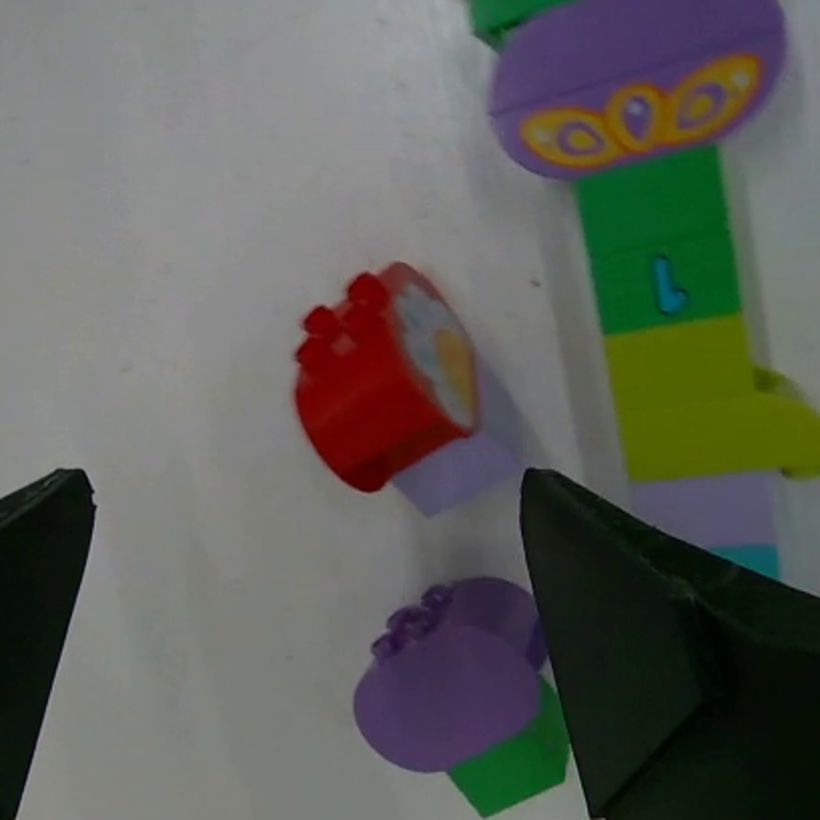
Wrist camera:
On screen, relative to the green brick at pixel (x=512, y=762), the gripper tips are higher.
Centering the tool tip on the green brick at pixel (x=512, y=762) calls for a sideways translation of 0.059 meters right.
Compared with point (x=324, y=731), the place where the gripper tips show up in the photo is higher.
